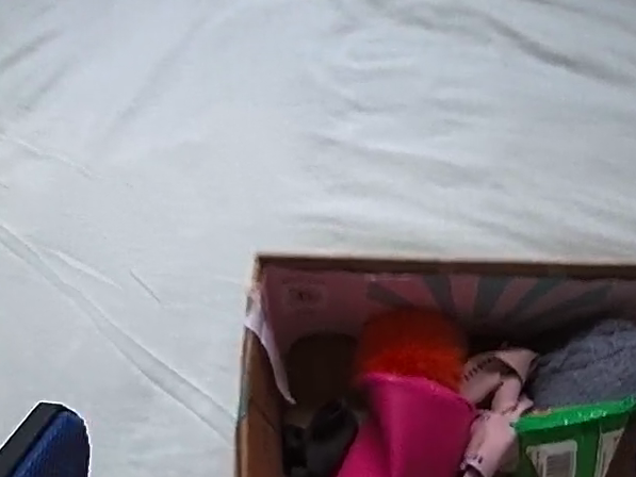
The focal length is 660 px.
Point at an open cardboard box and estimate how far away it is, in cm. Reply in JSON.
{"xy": [260, 459], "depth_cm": 32.6}
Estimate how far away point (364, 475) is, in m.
0.34
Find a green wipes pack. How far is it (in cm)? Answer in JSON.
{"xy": [564, 464], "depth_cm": 33.3}
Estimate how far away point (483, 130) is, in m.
0.54
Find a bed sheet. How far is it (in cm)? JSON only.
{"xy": [47, 171], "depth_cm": 48.7}
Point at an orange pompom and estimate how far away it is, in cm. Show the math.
Pixel: (409, 344)
Edges: (360, 336), (467, 353)
Size in pixels = √((467 − 360)² + (353 − 336)²) = 108 px
Physical size ≈ 6.6 cm
Depth = focal length × physical size / size in pixels = 660 × 6.6 / 108 = 40.3 cm
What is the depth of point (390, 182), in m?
0.51
